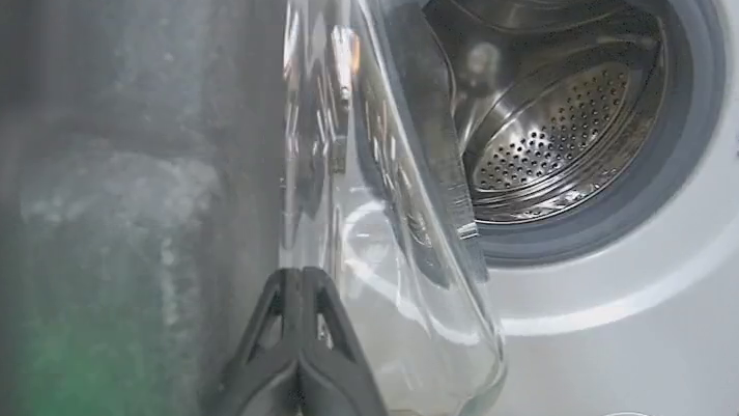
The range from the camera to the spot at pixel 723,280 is 53.4cm.
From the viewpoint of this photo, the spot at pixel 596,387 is 59.9cm away.
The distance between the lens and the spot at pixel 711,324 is 55.4cm.
